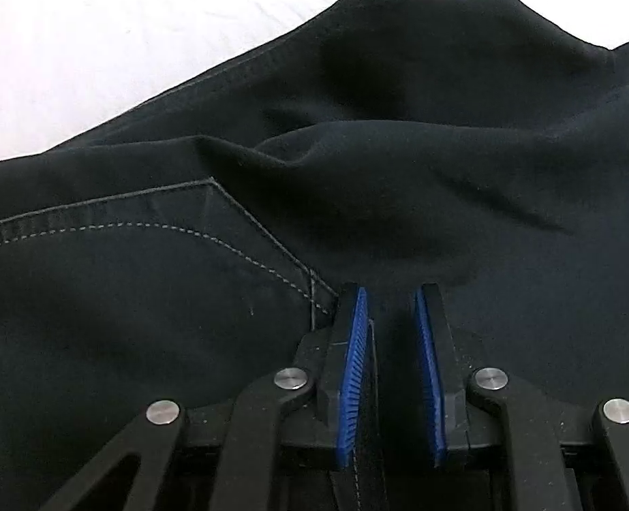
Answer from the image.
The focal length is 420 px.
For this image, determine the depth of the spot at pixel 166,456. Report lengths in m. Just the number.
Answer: 0.065
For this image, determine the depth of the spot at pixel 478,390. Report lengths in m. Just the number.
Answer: 0.072
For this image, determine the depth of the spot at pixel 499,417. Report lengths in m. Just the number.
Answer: 0.066
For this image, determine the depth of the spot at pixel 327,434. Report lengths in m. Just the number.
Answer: 0.072
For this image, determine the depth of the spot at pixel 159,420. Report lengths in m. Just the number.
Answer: 0.073
